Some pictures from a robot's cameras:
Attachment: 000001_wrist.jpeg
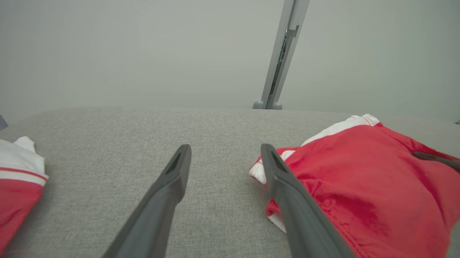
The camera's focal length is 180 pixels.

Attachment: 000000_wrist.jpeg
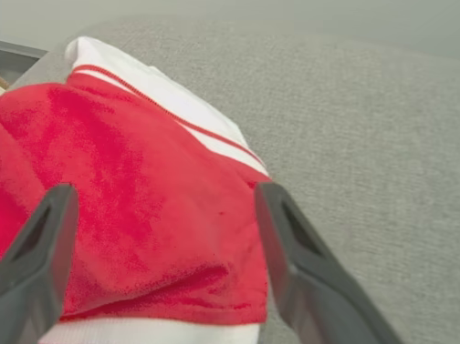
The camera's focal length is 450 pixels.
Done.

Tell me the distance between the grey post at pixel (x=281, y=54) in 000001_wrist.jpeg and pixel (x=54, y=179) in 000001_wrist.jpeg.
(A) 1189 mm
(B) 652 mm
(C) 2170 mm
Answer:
(B) 652 mm
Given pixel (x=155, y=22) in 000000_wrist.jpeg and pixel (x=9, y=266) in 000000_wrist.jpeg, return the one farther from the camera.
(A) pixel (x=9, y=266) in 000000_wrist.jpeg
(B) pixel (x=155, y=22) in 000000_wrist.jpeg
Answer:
(B) pixel (x=155, y=22) in 000000_wrist.jpeg
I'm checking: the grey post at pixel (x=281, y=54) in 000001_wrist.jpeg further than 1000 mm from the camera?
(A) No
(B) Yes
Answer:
(A) No
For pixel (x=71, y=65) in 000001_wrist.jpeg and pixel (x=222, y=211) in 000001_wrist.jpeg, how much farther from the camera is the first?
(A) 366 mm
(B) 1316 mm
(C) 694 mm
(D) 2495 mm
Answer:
(A) 366 mm
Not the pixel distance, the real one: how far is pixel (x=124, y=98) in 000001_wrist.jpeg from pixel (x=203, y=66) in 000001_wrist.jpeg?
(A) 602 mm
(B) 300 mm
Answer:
(B) 300 mm
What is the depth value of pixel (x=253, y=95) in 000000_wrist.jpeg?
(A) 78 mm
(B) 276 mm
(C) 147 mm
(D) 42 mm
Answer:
(B) 276 mm
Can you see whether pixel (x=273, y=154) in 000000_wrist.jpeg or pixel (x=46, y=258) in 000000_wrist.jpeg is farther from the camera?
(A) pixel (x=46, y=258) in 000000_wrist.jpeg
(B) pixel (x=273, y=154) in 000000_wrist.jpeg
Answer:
(B) pixel (x=273, y=154) in 000000_wrist.jpeg
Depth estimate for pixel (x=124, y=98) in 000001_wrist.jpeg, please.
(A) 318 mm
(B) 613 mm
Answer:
(B) 613 mm
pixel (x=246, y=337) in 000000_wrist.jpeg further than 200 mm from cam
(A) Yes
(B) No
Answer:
(B) No
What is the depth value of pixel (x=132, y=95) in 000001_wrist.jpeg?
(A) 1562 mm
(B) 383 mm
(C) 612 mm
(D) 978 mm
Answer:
(C) 612 mm
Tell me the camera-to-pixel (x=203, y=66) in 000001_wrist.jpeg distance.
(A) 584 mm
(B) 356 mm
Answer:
(A) 584 mm
